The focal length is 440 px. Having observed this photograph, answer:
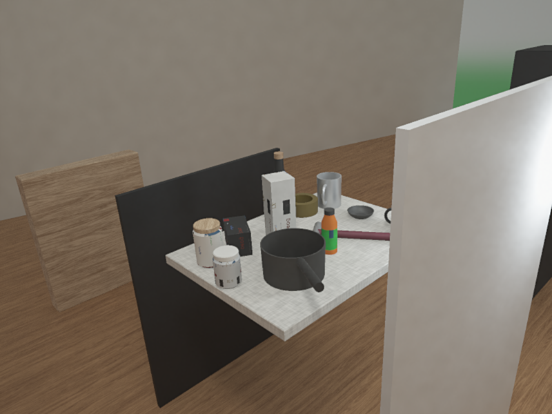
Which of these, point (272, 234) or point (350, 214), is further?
point (350, 214)

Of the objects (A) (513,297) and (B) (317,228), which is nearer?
(A) (513,297)

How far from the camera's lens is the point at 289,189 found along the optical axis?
1.30 metres

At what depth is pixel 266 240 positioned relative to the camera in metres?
1.19

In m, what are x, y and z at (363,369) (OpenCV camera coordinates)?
(0.385, 0.711, 1.938)

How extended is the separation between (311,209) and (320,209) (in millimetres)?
73

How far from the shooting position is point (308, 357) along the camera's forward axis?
202.6 centimetres

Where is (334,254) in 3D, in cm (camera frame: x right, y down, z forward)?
(16.7, 13.7, 126.8)

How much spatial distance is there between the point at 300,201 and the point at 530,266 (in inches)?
29.25

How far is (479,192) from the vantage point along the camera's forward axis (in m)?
0.80

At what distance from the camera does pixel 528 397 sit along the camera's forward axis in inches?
69.04

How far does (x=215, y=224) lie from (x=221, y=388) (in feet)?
3.24

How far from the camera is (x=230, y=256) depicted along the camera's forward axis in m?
1.10

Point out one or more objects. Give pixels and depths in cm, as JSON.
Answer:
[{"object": "pot", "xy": [290, 268], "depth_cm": 108.2}, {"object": "jar", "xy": [206, 241], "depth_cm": 119.3}]

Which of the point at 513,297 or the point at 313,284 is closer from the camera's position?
the point at 313,284

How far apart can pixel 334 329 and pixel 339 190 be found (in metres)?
0.92

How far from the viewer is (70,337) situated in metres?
2.24

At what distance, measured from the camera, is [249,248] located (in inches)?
50.37
